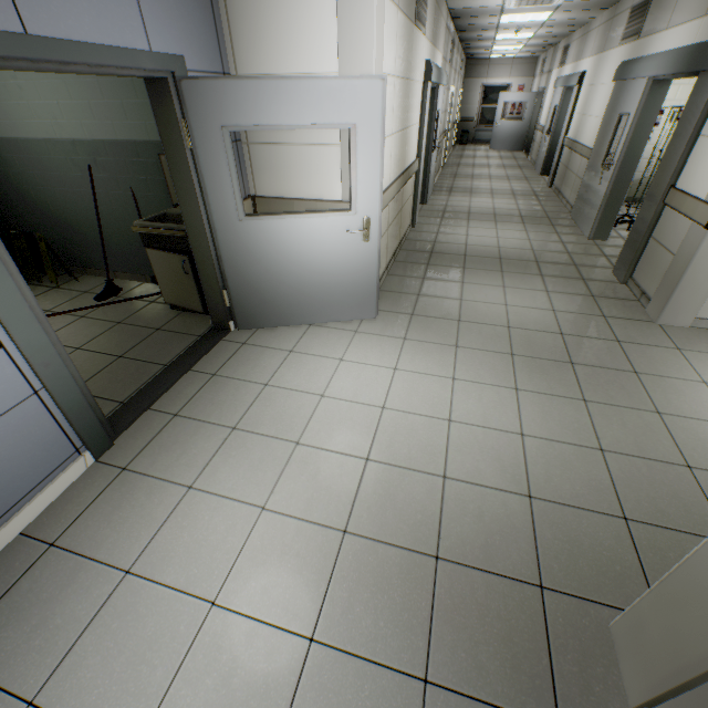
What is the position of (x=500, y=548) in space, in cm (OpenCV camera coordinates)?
(78, 103, 188)

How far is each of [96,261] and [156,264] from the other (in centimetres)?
174

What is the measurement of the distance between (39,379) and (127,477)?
2.51 feet

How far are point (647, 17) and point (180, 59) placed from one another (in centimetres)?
667

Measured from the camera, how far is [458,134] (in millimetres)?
17734

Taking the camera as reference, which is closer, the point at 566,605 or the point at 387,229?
the point at 566,605

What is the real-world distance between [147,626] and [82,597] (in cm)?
39

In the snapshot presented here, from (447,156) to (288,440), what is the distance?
14.3 meters

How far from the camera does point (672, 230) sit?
371 centimetres

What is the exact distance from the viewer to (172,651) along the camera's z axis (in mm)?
1537

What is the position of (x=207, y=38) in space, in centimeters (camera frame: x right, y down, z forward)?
(-114, -245, 274)

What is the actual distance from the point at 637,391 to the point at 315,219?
3.02 meters

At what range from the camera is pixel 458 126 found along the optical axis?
57.6 feet

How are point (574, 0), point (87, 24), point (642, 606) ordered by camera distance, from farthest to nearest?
point (574, 0) > point (87, 24) > point (642, 606)

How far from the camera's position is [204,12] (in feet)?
8.77

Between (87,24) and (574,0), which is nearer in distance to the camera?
(87,24)

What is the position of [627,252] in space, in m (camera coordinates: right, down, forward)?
(3.42, -1.26, 4.42)

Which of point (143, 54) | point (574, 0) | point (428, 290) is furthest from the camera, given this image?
point (574, 0)

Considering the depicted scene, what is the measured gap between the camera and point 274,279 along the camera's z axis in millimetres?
3352

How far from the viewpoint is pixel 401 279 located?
466 cm

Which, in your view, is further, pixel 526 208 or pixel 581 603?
pixel 526 208

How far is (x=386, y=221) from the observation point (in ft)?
14.0

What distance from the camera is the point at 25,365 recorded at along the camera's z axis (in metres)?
1.88
